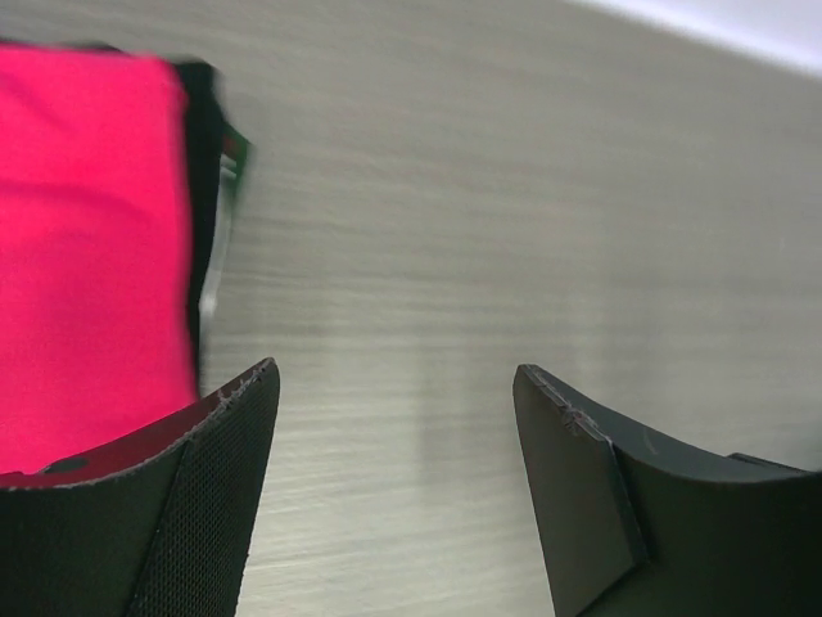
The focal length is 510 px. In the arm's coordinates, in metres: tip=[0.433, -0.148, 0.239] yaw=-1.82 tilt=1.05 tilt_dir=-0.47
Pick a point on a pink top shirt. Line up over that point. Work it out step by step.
Pink top shirt: at (89, 244)
Where the gripper would land: (293, 377)
Error right in the picture ≈ -0.112 m
Error up in the picture ≈ 0.064 m
Picture right, in the arm's axes = (cos(yaw), sin(yaw)) = (cos(-1.82), sin(-1.82)) = (-0.247, -0.969)
Picture up, in the arm's axes = (-sin(yaw), cos(yaw)) = (0.969, -0.247)
Move = error right × picture right + error up × picture up = -0.112 × (-0.247, -0.969) + 0.064 × (0.969, -0.247) = (0.090, 0.093) m
New position = tip + move = (0.433, -0.148) + (0.090, 0.093) = (0.523, -0.055) m
Length of the move = √(0.090² + 0.093²) = 0.129 m
Lined up already (within 0.02 m)? 0.129 ≥ 0.02, so no
